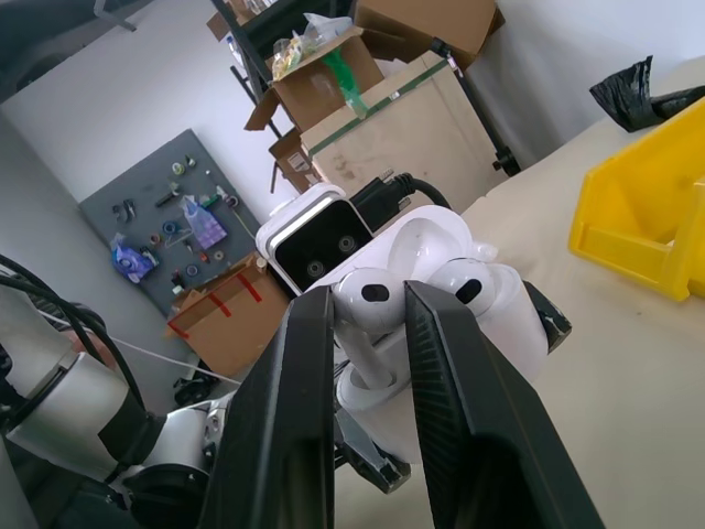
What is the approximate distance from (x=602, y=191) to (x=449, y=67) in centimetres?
68.5

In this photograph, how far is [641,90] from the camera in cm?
51.6

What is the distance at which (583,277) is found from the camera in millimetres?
360

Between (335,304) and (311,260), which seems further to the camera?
(311,260)

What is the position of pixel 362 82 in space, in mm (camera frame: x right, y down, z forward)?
(29, -394, 924)

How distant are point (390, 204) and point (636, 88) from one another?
49.4cm

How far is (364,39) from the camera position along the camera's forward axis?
3.282ft

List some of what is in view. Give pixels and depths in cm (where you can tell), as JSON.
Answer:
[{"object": "pegboard", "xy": [165, 238]}, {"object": "earbud", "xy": [369, 299], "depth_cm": 9.7}]

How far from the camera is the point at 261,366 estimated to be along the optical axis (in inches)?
2.77

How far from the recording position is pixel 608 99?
56.4cm

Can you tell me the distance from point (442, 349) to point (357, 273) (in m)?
0.036

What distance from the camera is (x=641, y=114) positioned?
0.524m

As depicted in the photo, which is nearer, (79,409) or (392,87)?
(79,409)

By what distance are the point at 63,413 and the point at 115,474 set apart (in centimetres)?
5.6

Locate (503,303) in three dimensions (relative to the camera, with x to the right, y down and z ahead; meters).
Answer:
(0.038, 0.009, 0.107)

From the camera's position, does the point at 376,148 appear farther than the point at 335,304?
Yes

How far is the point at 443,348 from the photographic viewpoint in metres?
0.070

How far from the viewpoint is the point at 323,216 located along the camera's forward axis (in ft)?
0.610
